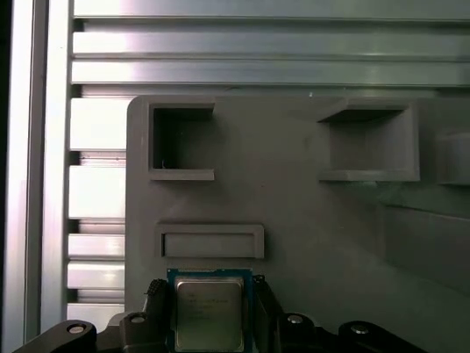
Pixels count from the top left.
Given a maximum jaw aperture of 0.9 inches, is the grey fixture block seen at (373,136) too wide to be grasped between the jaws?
Yes
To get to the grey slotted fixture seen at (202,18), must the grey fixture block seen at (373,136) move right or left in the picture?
Left
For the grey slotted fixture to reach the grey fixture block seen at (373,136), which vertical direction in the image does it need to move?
Down
